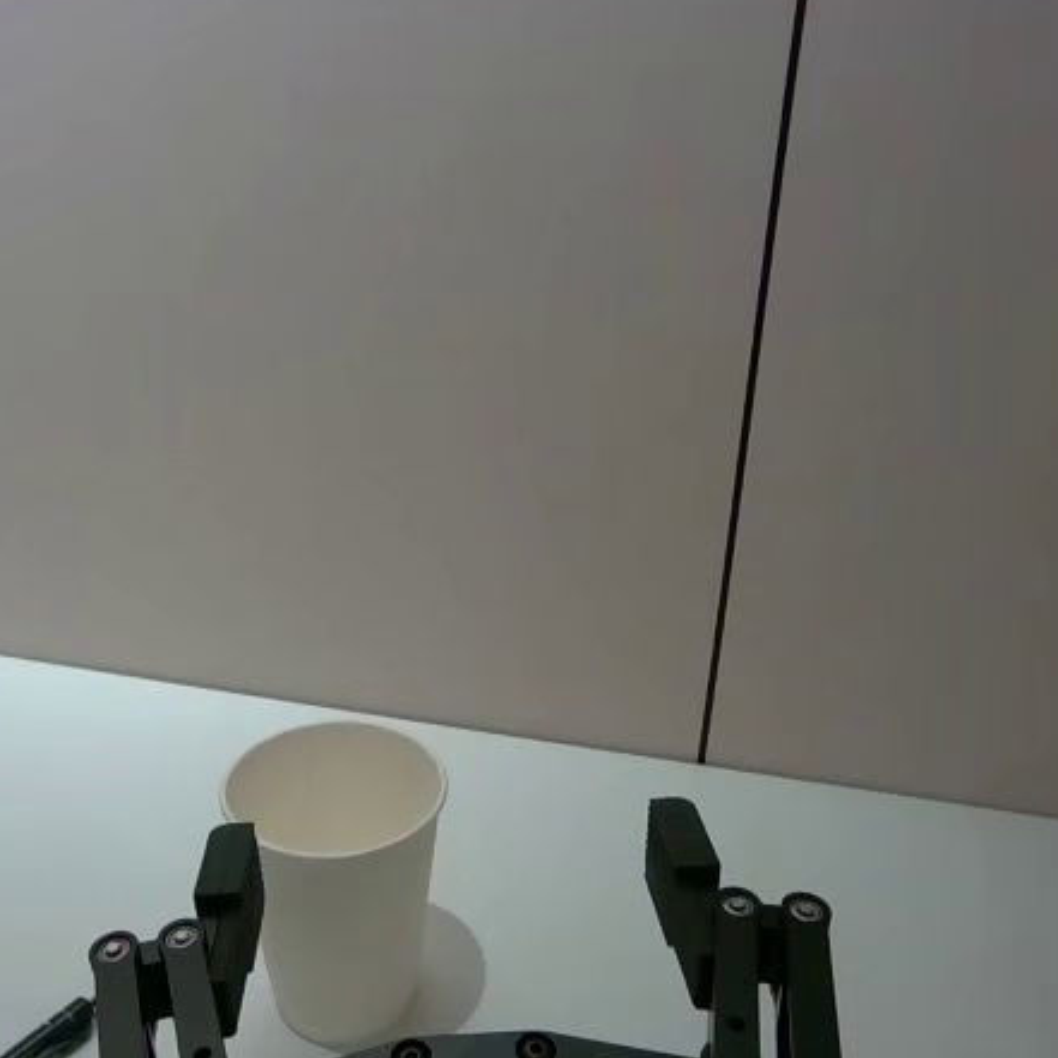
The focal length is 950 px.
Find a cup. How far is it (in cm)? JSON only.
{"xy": [339, 879], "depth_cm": 34.0}
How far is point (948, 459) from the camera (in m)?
0.467
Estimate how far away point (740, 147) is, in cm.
43.9
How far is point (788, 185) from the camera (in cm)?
44.0
